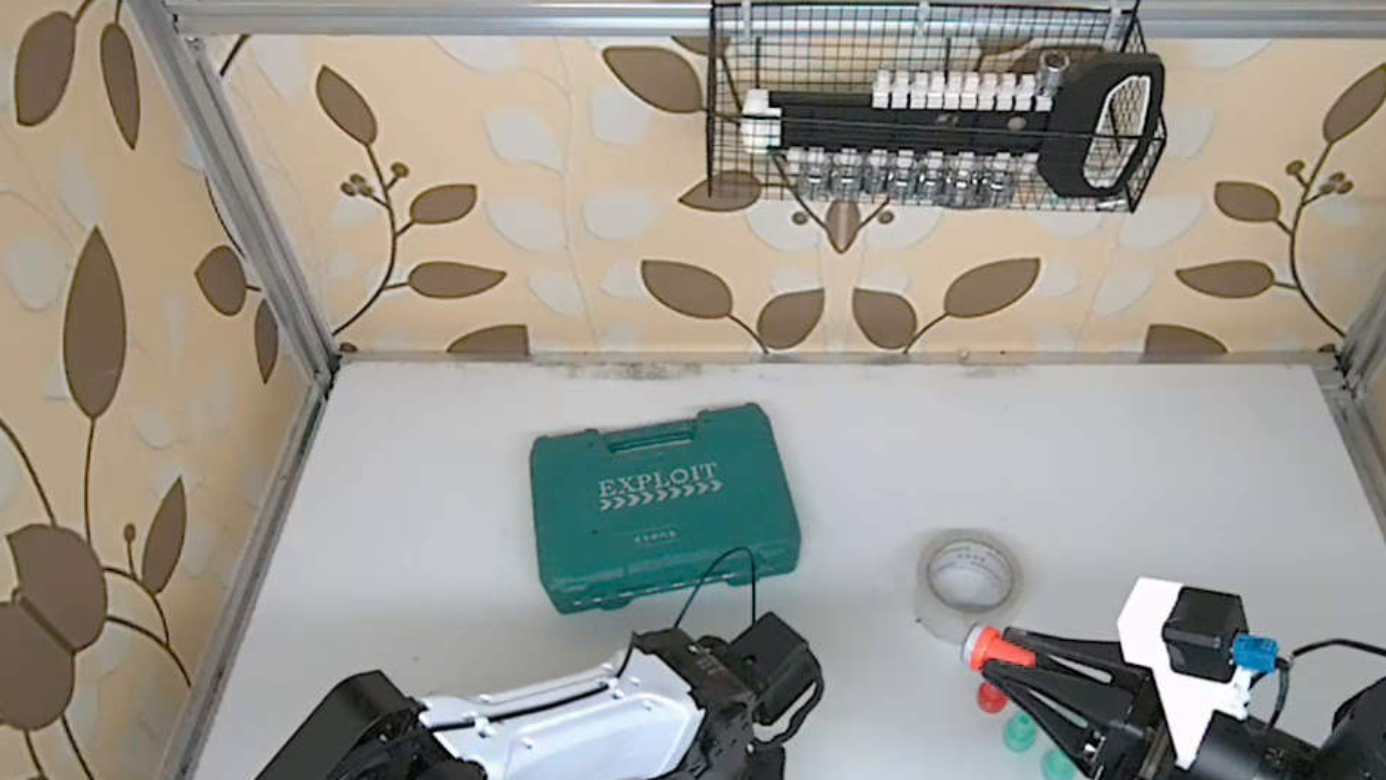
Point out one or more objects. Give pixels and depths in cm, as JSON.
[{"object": "black white tool in basket", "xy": [1091, 127], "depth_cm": 85.3}]
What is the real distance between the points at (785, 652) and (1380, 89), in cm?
78.0
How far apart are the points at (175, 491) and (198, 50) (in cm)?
39.6
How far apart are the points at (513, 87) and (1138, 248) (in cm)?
65.0
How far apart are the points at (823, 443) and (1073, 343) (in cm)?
33.2
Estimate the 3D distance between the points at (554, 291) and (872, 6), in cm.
46.8
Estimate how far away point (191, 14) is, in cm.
93.2
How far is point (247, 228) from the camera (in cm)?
110.9
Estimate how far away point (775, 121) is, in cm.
83.9
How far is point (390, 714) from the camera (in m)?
0.491
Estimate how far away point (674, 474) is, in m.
1.066
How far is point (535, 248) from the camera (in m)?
1.156
